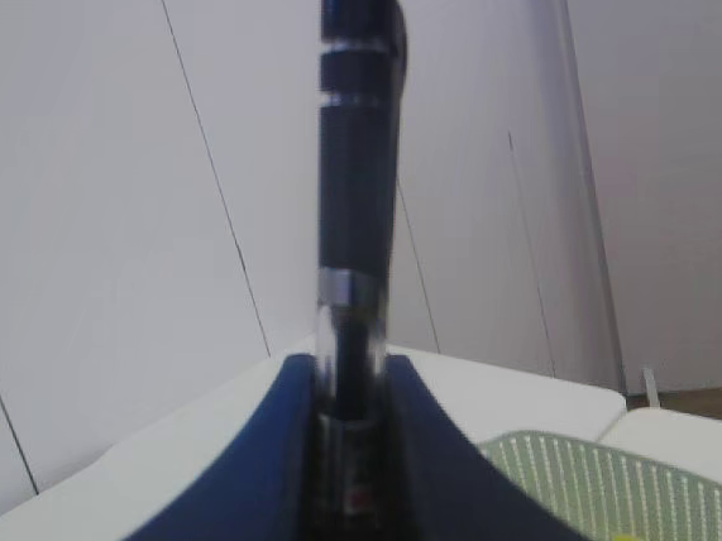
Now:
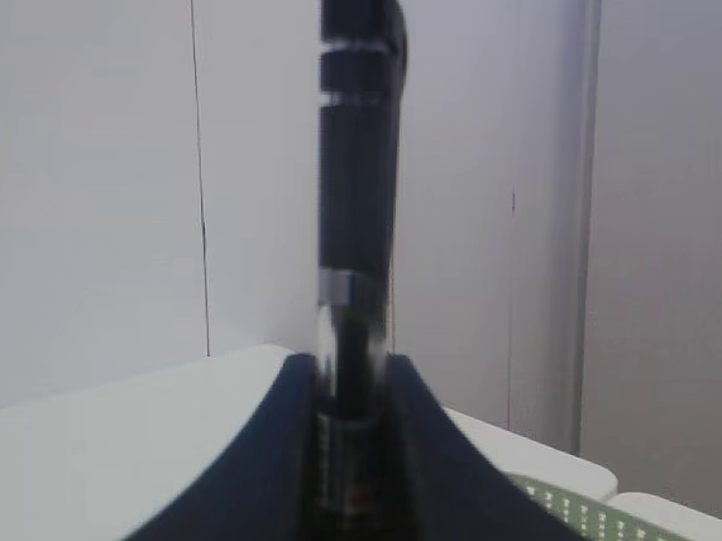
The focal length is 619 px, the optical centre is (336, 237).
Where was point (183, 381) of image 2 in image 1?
[255, 384]
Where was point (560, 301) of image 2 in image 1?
[575, 220]
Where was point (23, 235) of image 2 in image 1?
[95, 299]
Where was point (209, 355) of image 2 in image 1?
[268, 356]
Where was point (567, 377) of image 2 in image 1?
[596, 287]
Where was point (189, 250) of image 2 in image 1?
[231, 272]
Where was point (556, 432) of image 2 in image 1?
[596, 339]
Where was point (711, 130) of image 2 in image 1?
[686, 29]
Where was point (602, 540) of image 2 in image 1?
[598, 467]
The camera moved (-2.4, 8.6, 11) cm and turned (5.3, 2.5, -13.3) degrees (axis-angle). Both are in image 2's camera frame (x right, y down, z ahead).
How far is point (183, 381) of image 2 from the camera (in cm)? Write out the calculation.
Same point in image 1: (255, 384)
Lens distortion: small
With the camera's turn undone = (255, 384) rotated by (-5.3, -2.5, 13.3) degrees = (186, 420)
Shift in y = 420 - 381 = 39 px
Pixels from centre = 420 - 237 = 183 px
Depth = (focal length * move down - pixels from centre * move ahead) / shift = (619 * 8.6 - 183 * 11) / 39 = (5323.4 - 2013) / 39 = 3310.4 / 39 = 84.9 cm
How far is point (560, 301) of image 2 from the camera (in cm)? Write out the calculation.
Same point in image 1: (575, 220)
Lens distortion: small
With the camera's turn undone = (575, 220) rotated by (-5.3, -2.5, 13.3) degrees = (537, 329)
Shift in y = 329 - 301 = 28 px
Pixels from centre = 329 - 237 = 92 px
Depth = (focal length * move down - pixels from centre * move ahead) / shift = (619 * 8.6 - 92 * 11) / 28 = (5323.4 - 1012) / 28 = 4311.4 / 28 = 154.0 cm
